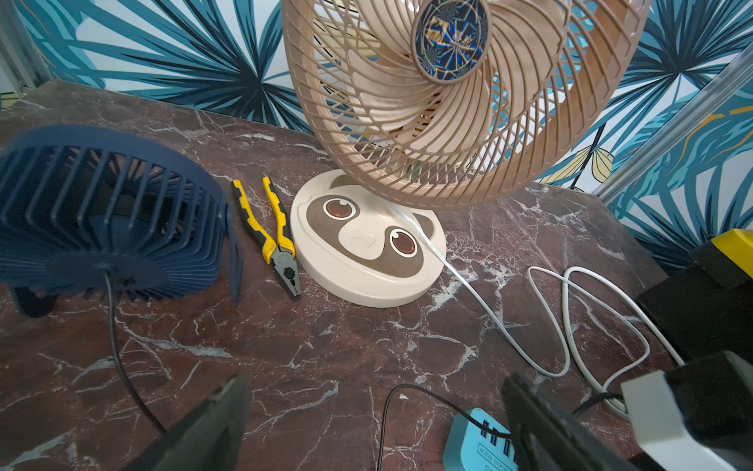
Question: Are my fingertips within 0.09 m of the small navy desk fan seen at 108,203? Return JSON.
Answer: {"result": false}

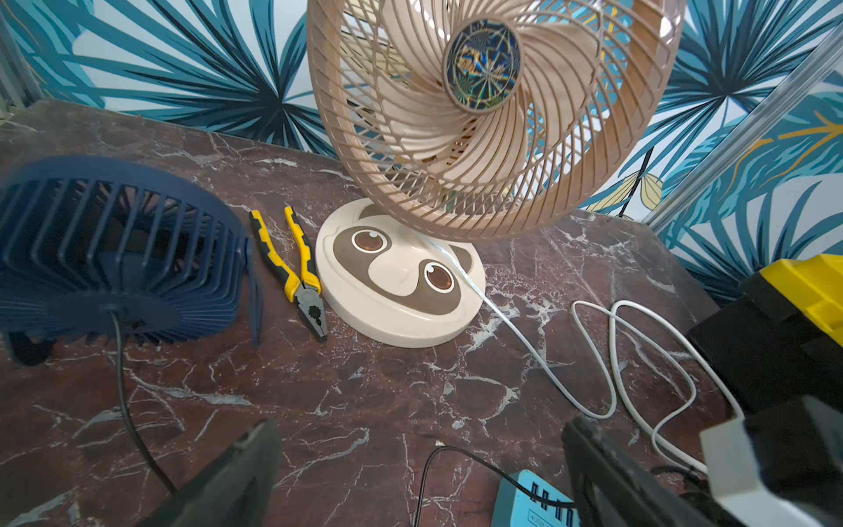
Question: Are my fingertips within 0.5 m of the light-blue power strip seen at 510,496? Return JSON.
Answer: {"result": true}

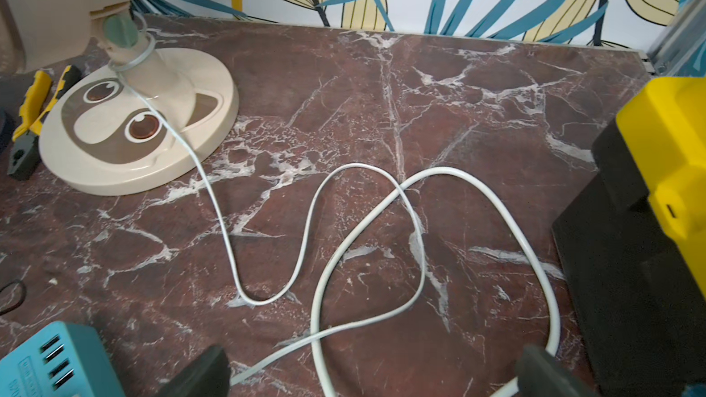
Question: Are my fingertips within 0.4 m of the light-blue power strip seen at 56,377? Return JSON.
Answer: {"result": true}

